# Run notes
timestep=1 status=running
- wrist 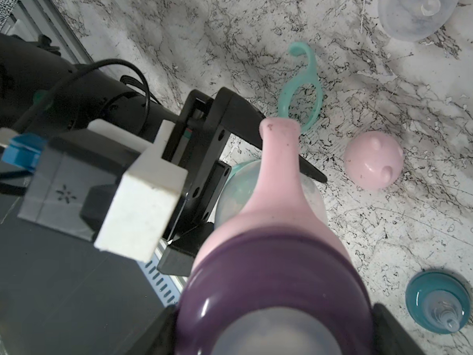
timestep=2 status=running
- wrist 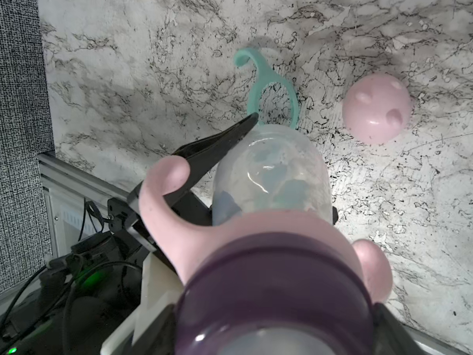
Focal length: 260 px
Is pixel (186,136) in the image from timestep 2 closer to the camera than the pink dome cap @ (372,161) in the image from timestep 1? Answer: Nope.
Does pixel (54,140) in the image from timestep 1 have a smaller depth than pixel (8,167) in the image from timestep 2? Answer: Yep.
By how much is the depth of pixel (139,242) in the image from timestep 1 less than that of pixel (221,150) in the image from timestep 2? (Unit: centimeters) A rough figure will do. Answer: 7 centimeters.
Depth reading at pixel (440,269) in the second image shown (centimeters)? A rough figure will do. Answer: 28 centimeters.
